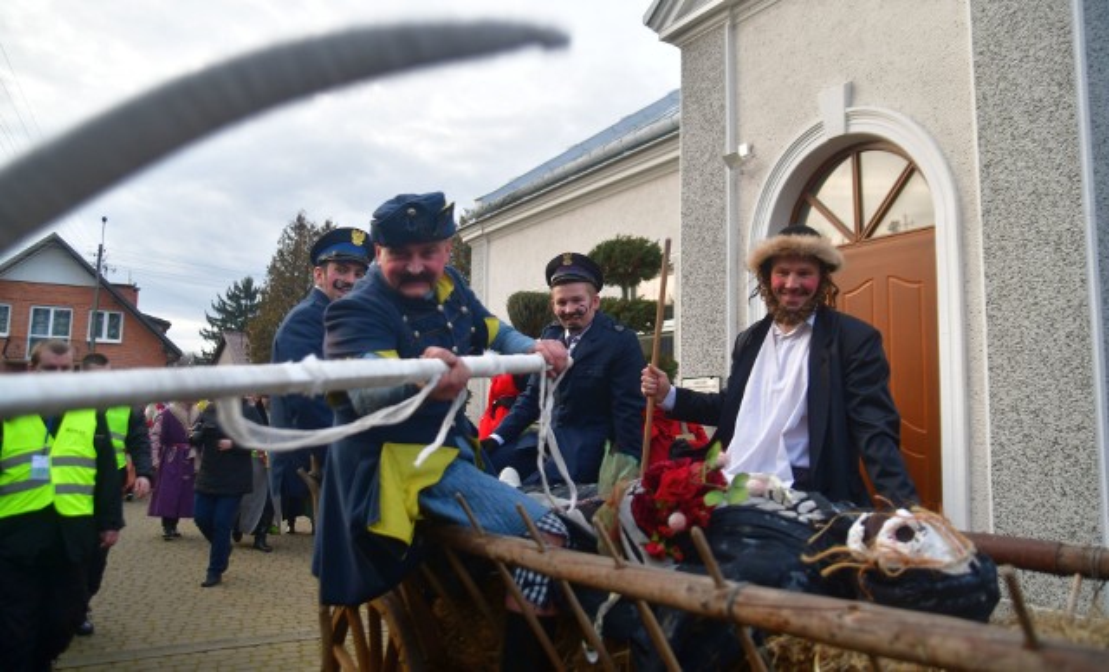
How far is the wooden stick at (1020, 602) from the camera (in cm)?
113.9
